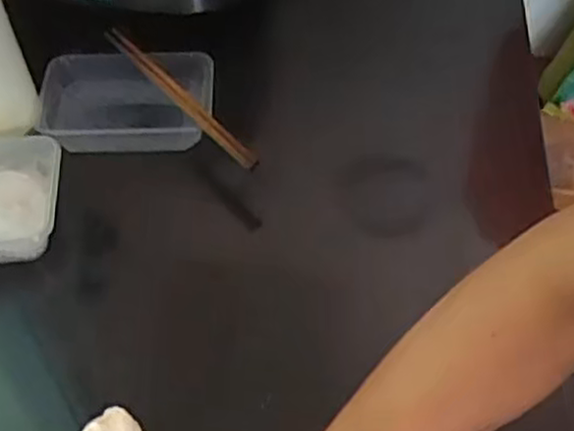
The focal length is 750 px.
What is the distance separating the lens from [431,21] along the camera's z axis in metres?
1.31

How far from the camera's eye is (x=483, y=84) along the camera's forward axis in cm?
137.9

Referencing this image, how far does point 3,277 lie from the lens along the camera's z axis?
24.60 inches

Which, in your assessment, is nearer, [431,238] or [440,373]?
[440,373]

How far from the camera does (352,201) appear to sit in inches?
60.81

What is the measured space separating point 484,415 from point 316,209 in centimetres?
118.2

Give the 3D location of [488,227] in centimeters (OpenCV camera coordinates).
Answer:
(41.3, 2.5, 156.2)

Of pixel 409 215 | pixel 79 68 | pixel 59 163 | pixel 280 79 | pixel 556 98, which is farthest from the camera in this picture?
pixel 409 215

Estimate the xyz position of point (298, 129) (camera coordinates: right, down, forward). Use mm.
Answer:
(22, -173, 1508)

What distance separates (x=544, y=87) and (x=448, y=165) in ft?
0.99

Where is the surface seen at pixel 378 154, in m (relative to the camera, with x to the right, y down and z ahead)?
(0.182, -0.120, 1.500)

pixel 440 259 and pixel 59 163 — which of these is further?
pixel 440 259

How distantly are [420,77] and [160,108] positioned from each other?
2.711 feet

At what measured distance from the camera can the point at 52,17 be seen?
32.03 inches

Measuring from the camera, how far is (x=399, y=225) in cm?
157.0

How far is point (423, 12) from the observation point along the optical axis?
4.213 ft

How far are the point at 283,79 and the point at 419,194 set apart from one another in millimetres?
378

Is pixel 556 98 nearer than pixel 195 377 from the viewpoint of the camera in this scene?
No

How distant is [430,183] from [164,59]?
3.013 ft

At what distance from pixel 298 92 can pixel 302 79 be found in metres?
0.04

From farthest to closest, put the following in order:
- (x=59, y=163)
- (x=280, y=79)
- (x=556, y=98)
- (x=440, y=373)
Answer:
(x=280, y=79), (x=556, y=98), (x=59, y=163), (x=440, y=373)

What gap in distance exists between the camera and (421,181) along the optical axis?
5.007 ft

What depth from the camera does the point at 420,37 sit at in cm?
135.4
